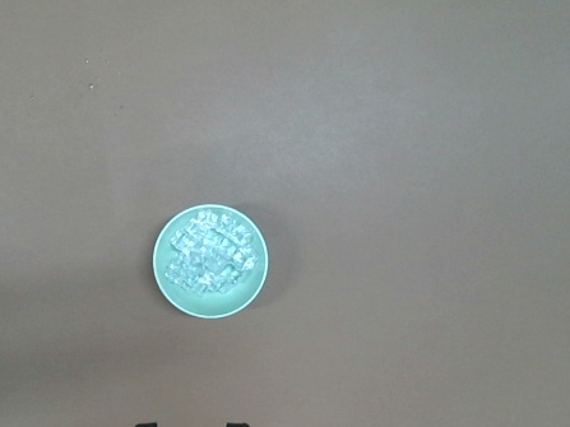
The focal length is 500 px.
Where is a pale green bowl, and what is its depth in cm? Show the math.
Pixel: (211, 306)
Edge pixels: (153, 261), (267, 261)
Span in pixels = 267 - 153 = 114 px
Physical span: about 13.6 cm
Depth = focal length * physical span / span in pixels = 500 * 13.6 / 114 = 59.6 cm
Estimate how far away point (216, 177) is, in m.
0.616
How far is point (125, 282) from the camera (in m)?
0.634
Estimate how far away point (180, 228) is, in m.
0.598
